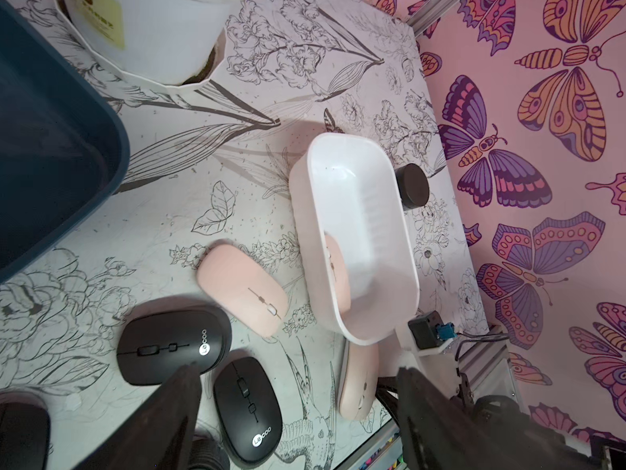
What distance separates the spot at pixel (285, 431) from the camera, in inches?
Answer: Looks like 12.1 in.
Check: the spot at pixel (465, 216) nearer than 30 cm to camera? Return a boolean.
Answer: False
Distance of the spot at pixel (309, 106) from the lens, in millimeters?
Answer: 417 mm.
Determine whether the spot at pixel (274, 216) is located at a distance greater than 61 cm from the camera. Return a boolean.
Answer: False
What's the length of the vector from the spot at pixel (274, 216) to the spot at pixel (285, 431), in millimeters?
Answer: My estimate is 236 mm.
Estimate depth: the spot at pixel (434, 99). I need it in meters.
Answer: 0.693 m.
